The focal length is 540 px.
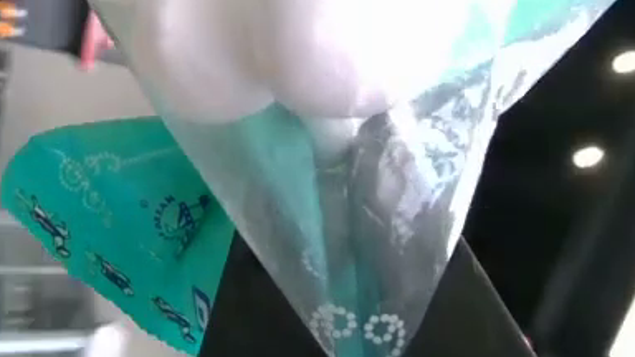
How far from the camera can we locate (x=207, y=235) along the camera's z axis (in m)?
0.108

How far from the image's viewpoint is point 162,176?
104mm

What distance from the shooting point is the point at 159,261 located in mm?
109

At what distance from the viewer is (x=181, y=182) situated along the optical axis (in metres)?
0.105

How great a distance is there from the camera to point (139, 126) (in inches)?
4.16

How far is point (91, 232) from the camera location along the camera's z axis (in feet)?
0.345
